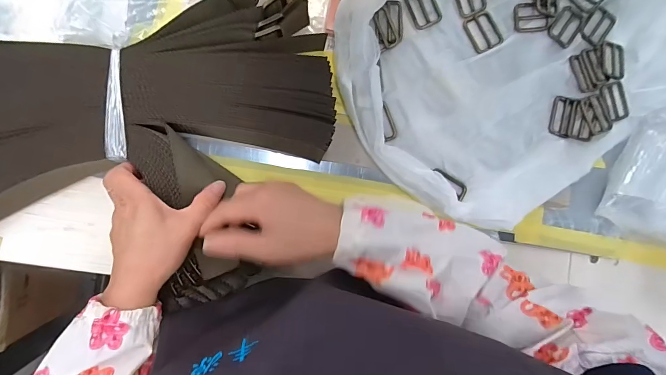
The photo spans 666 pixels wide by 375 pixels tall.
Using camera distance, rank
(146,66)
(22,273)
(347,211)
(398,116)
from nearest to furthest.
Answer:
(347,211) < (146,66) < (398,116) < (22,273)

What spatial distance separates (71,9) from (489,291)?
18.13 inches

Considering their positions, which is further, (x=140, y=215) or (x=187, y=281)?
(x=187, y=281)

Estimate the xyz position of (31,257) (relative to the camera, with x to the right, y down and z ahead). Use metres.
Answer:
(-0.305, 0.071, 0.344)

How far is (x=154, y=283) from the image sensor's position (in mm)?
277

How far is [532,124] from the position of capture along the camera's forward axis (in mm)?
408

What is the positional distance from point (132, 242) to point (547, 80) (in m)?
0.444

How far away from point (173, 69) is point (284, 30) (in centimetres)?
11.5

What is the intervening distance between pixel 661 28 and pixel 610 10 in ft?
0.172

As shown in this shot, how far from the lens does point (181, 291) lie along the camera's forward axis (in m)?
0.331

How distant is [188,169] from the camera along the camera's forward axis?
323 mm

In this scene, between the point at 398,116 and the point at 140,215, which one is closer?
the point at 140,215

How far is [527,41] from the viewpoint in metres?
0.403

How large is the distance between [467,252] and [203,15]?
0.317 m

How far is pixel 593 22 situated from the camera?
42.0 centimetres

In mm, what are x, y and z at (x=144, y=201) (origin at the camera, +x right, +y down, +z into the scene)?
(-158, 12, 291)

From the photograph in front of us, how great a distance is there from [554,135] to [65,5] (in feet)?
1.740

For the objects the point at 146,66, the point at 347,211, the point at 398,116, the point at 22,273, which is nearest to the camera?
the point at 347,211

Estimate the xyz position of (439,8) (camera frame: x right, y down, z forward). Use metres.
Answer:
(0.115, -0.194, 0.395)

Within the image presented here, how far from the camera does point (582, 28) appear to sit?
0.415 meters

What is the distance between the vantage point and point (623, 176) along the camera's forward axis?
16.01 inches

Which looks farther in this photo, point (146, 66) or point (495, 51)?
point (495, 51)

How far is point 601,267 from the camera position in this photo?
441mm
